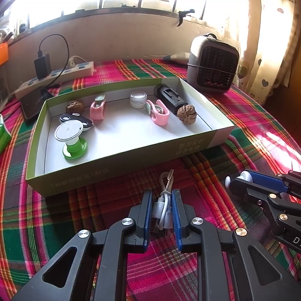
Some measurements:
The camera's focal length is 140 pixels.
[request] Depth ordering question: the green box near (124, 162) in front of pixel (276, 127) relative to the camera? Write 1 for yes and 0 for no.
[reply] 1
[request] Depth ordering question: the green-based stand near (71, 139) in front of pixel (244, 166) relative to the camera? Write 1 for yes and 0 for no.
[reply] 1
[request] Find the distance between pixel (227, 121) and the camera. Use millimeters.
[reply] 168 mm.
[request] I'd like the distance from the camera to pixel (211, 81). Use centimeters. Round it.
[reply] 27 cm.
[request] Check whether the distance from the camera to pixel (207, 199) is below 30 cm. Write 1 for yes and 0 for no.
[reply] 1
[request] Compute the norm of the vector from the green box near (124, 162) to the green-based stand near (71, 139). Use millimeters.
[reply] 60 mm.
